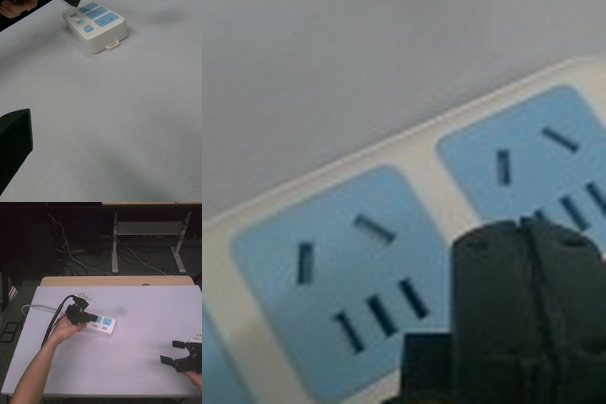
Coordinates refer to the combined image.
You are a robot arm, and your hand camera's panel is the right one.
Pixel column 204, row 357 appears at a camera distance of 13.0 cm.
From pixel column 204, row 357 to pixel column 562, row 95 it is 8.6 cm.
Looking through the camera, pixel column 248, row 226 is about 14.1 cm away.
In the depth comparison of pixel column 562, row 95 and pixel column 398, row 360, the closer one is pixel column 398, row 360.
